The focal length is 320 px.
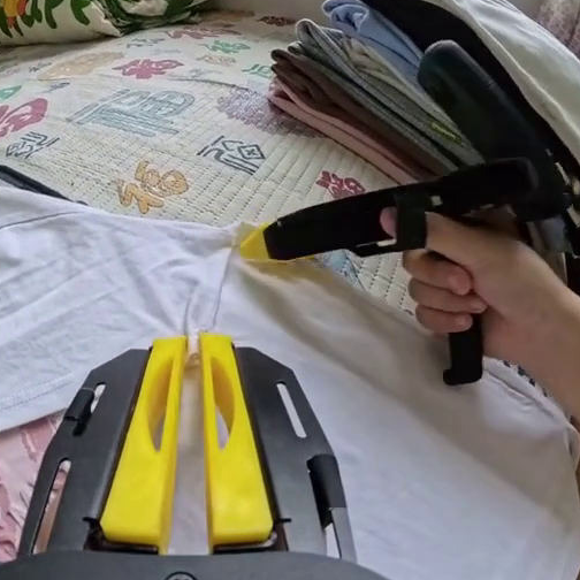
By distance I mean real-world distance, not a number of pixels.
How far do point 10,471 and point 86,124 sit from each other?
1.625 ft

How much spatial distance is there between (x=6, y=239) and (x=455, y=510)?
459 mm

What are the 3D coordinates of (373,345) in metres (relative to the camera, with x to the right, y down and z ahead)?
(0.069, 0.043, 0.263)

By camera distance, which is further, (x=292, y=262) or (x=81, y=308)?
(x=292, y=262)

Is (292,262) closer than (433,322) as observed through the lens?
No

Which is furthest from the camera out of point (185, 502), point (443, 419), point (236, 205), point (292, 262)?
point (236, 205)

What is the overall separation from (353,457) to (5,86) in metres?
1.055

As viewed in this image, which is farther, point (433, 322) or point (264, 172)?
point (264, 172)

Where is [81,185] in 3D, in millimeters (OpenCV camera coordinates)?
(-235, -133, 318)

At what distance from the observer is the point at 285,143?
0.446m

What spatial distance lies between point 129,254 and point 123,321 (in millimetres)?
67

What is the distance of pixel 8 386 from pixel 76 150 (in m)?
0.347

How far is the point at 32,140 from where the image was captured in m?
0.364

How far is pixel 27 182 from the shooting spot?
0.296 metres

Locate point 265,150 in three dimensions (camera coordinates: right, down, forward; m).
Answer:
(-0.025, -0.189, 0.425)

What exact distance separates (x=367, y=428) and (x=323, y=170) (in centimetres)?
32.1

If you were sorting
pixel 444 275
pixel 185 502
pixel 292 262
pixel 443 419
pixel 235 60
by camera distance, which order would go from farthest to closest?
1. pixel 235 60
2. pixel 292 262
3. pixel 443 419
4. pixel 444 275
5. pixel 185 502

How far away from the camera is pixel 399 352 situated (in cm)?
26.5

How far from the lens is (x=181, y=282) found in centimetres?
24.8

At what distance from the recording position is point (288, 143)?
0.449m

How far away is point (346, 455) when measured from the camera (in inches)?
8.04

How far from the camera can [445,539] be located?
186 mm

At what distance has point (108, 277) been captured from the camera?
0.764 ft
